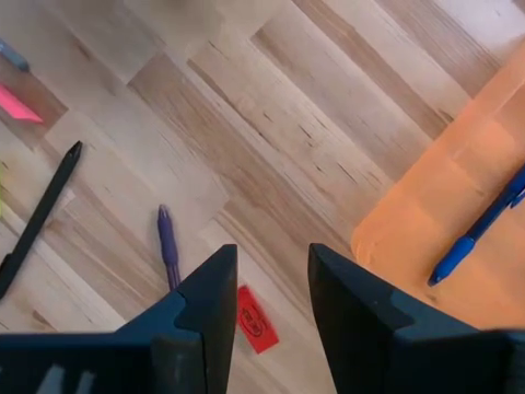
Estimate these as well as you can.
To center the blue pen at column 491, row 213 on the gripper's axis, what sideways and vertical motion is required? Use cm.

17.6 cm to the right, 4.9 cm down

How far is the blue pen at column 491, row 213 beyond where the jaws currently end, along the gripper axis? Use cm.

15.0 cm

